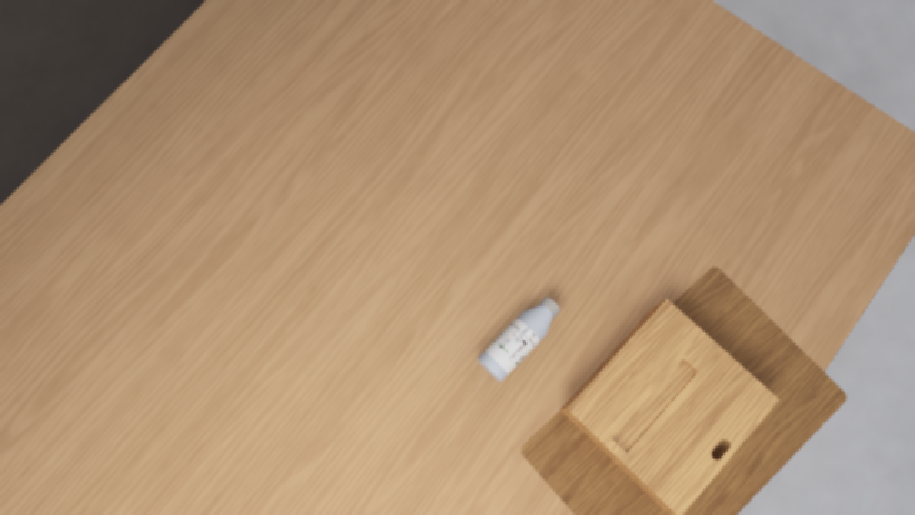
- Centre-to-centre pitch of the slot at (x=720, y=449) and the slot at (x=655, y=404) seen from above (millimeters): 103 mm
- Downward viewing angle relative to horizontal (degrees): 76°
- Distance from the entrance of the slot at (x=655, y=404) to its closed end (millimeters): 9 mm
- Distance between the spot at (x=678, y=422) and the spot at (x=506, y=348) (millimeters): 254 mm
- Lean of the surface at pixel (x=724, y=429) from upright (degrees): 90°
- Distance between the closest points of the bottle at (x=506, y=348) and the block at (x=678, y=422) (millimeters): 88 mm
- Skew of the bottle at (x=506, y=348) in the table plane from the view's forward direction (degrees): 45°
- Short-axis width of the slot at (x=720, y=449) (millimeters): 15 mm
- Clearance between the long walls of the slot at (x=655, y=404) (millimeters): 27 mm
